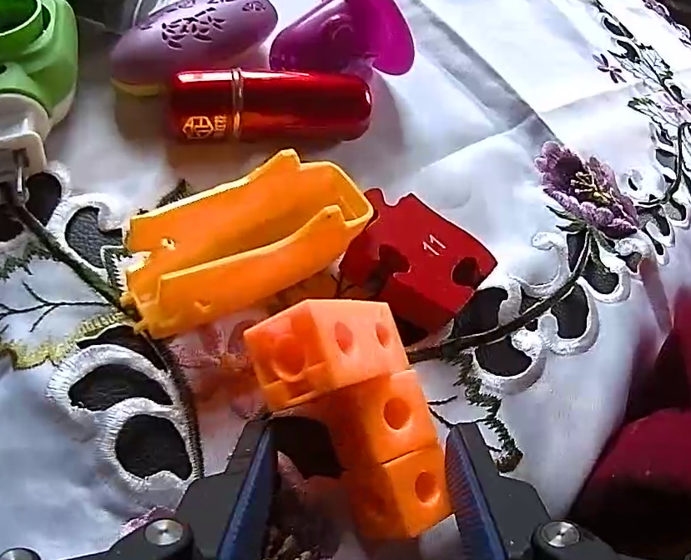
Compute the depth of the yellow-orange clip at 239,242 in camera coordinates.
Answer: That's 0.142 m.
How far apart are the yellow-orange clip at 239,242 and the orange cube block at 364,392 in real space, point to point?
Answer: Approximately 0.055 m.
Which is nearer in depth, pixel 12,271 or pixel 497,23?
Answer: It looks like pixel 12,271 is nearer.
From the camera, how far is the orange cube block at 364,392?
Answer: The orange cube block at 364,392 sits about 0.121 m away.
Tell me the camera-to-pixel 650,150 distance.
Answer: Close to 0.261 m.
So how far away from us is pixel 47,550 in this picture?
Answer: Estimated at 0.099 m.
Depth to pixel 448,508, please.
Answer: Maybe 0.120 m.
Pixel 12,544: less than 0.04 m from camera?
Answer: nope
